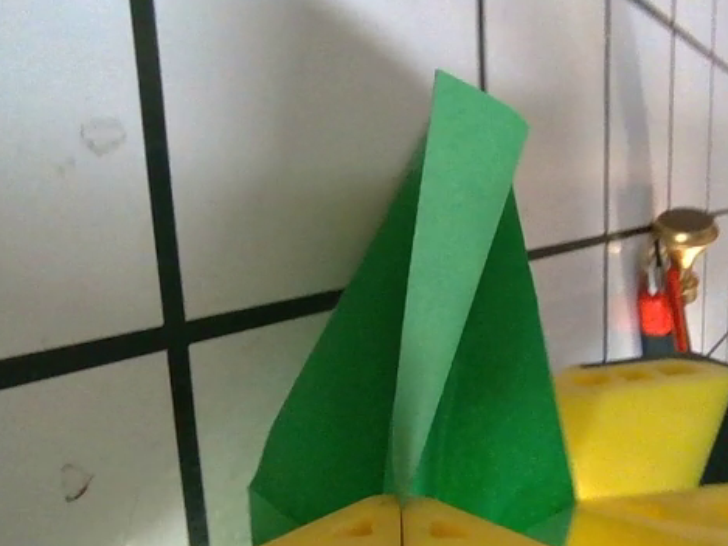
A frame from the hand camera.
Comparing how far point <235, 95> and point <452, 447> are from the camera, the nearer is point <235, 95>.
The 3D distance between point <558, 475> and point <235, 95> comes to 9.3 cm.
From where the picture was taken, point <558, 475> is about 11.8 cm away.
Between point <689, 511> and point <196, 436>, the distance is 8.0 cm.
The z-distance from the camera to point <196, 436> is 10.0 cm.
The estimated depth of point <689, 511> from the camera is 9.2 cm.
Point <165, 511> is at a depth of 9.6 cm.
